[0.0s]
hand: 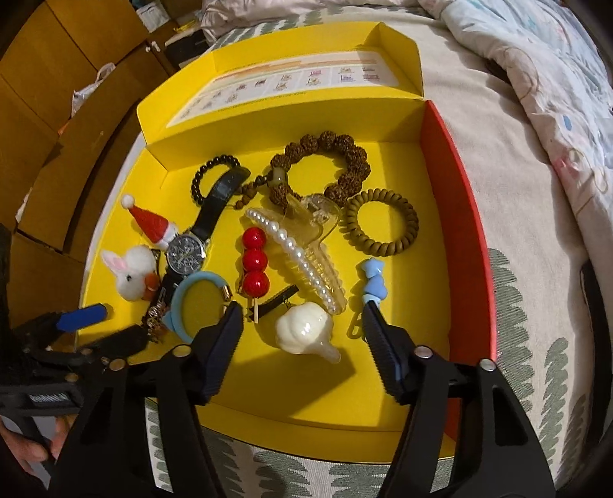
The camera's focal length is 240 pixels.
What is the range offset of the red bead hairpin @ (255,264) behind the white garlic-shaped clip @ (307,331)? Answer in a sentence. From the viewpoint, the red bead hairpin @ (255,264) is farther than the white garlic-shaped clip @ (307,331) by approximately 44 mm.
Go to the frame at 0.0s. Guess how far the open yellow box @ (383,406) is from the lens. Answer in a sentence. The depth of the open yellow box @ (383,406) is 120 mm.
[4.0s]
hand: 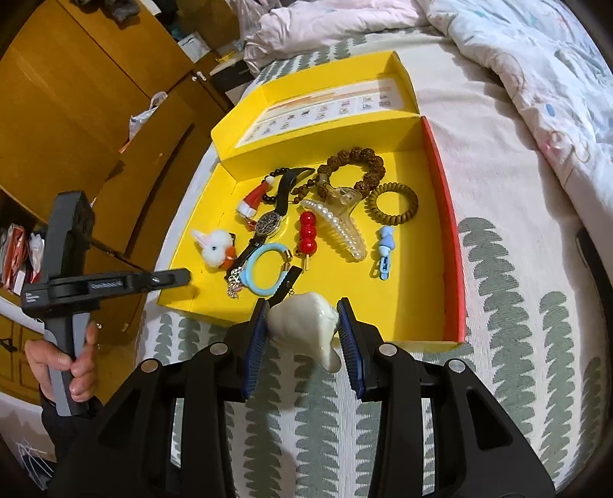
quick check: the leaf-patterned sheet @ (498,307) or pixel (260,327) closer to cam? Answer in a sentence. Of the leaf-patterned sheet @ (498,307) and pixel (260,327), the shallower in depth is pixel (260,327).
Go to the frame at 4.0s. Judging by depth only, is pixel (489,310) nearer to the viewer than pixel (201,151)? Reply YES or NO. YES
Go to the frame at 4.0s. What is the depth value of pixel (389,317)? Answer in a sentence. Along the camera's viewing axis, pixel (389,317) is 191 mm out.
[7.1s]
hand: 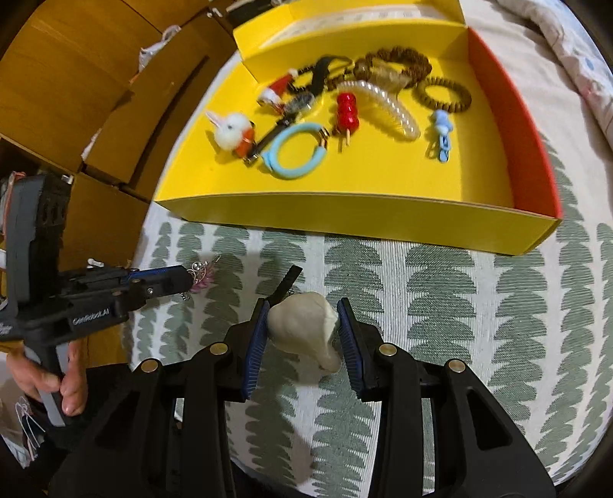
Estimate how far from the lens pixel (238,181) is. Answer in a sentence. From the viewpoint of this photo, pixel (238,181) is 240 mm away.
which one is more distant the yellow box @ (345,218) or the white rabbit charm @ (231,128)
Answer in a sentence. From the camera's viewpoint, the farther of the yellow box @ (345,218) and the white rabbit charm @ (231,128) is the white rabbit charm.
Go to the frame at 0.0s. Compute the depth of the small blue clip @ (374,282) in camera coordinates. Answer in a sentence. The distance between the lens and the small blue clip @ (374,282) is 146 mm.
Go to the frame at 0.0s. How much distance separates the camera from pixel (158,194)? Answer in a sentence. Pixel (158,194) appears at a camera distance of 268 mm.
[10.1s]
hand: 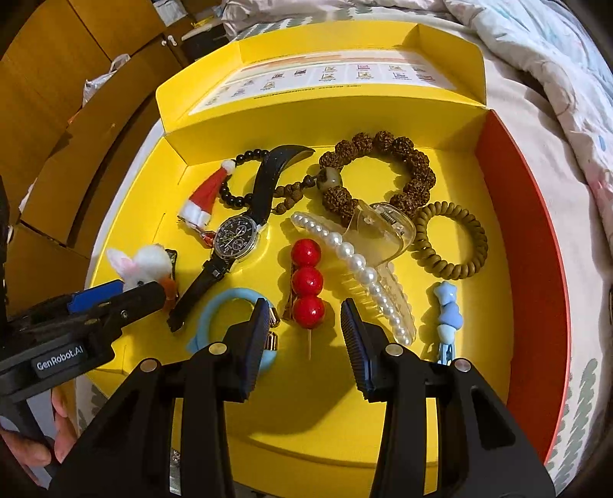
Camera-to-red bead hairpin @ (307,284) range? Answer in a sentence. The camera is separated from the red bead hairpin @ (307,284) by 134 mm.
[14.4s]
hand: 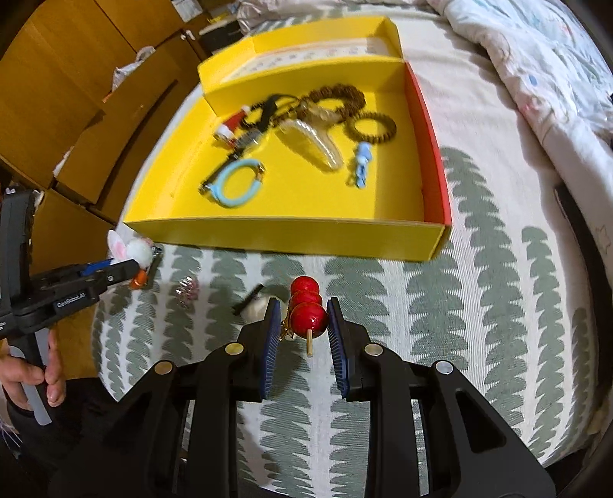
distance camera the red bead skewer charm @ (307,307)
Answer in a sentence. Looking through the camera, the red bead skewer charm @ (307,307) is about 110 mm away.
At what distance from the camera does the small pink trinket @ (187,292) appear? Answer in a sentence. The camera depth at the small pink trinket @ (187,292) is 235 mm.
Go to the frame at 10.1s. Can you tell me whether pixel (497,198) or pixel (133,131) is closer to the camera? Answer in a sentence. Between pixel (497,198) and pixel (133,131), the one more in the foreground is pixel (497,198).
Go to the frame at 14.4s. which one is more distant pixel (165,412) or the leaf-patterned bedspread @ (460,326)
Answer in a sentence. From the camera's viewpoint, the farther of pixel (165,412) and the leaf-patterned bedspread @ (460,326) is the leaf-patterned bedspread @ (460,326).
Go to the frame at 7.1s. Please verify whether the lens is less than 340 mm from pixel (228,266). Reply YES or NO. YES
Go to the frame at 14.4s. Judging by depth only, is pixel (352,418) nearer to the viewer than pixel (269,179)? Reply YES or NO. YES
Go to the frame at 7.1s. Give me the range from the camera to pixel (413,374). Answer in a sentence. Looking through the camera, pixel (413,374) is about 62 mm away.
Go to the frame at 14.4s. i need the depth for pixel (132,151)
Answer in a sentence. The z-distance from the camera to pixel (132,151) is 796 mm.
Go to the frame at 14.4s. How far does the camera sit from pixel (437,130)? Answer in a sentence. The depth of pixel (437,130) is 219 mm.
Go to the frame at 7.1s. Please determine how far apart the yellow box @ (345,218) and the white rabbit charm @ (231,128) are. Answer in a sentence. In the real scene, the yellow box @ (345,218) and the white rabbit charm @ (231,128) are separated by 163 mm, point to point.
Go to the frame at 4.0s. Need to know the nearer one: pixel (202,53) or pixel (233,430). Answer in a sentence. Of pixel (202,53) and pixel (233,430), nearest the camera position is pixel (233,430).
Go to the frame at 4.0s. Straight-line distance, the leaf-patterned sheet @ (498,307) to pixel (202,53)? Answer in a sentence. The segment joining the leaf-patterned sheet @ (498,307) and pixel (202,53) has a length of 2052 mm.
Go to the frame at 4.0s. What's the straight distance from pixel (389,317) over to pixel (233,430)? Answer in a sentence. Pixel (389,317) and pixel (233,430) are 222 mm apart.
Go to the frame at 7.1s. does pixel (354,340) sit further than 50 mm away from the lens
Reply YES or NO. YES
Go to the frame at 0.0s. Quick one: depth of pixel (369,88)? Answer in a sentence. Pixel (369,88) lies at roughly 181 mm from the camera.
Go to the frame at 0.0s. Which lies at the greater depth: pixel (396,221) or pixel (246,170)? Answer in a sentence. Seen from the camera, of pixel (396,221) and pixel (246,170) the further one is pixel (246,170).
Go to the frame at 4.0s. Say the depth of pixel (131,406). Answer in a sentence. The distance from the camera to pixel (131,406) comes out to 48 mm.
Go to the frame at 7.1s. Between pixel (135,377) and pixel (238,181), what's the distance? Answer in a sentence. The vector from pixel (135,377) to pixel (238,181) has a length of 216 mm.
